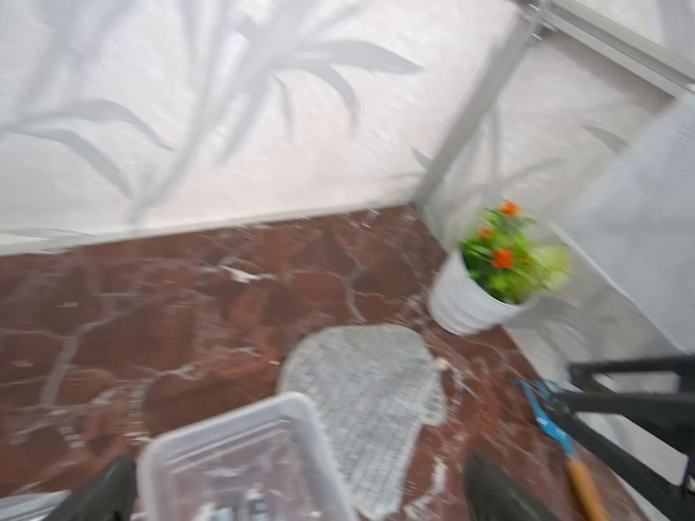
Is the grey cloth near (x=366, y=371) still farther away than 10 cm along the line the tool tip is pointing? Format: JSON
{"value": true}

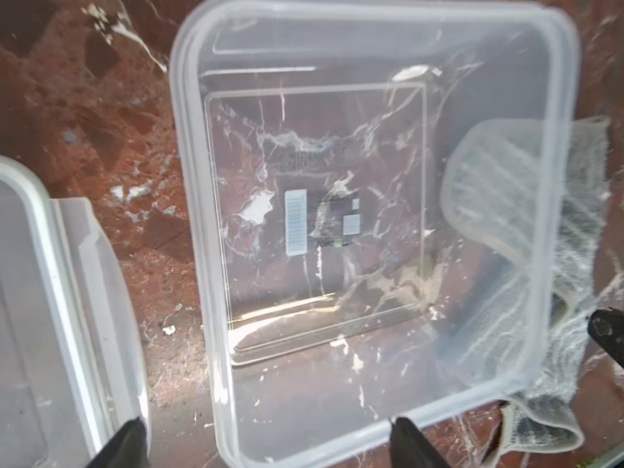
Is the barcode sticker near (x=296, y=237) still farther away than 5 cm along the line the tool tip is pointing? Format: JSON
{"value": true}

